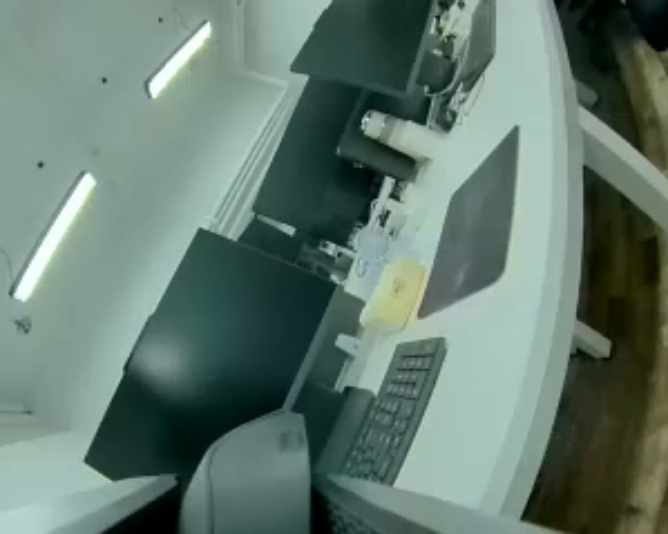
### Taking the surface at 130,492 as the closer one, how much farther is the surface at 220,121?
approx. 12.1 ft

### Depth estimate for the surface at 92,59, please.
approx. 7.1 ft

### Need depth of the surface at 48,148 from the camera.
approx. 6.8 ft

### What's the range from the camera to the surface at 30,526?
approx. 0.1 ft

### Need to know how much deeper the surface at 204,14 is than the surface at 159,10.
approx. 1.8 ft

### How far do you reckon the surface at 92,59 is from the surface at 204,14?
approx. 5.0 ft

